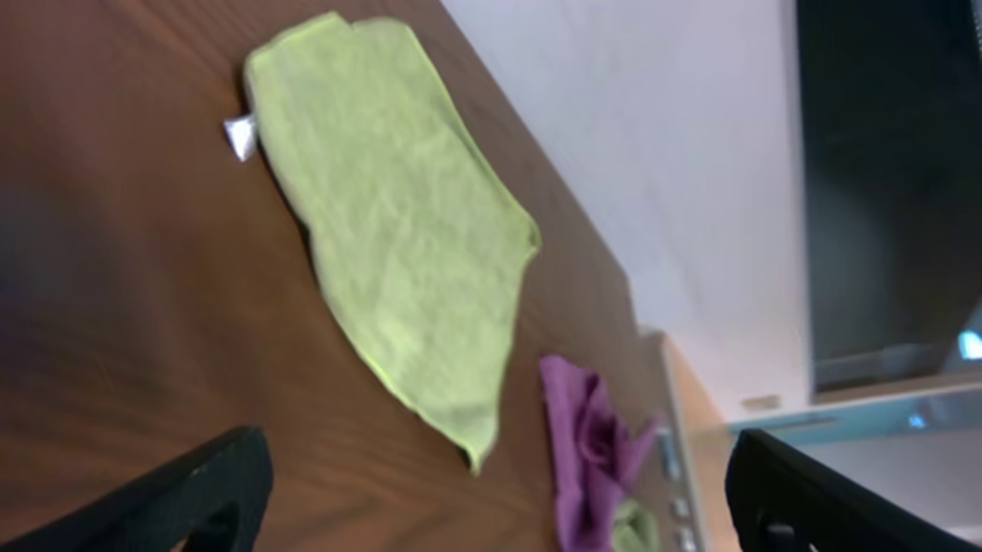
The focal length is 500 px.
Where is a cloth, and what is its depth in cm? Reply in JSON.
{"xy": [424, 235], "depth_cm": 39.7}
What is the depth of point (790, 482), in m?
0.07
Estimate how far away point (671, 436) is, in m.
1.18
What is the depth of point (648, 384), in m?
1.02
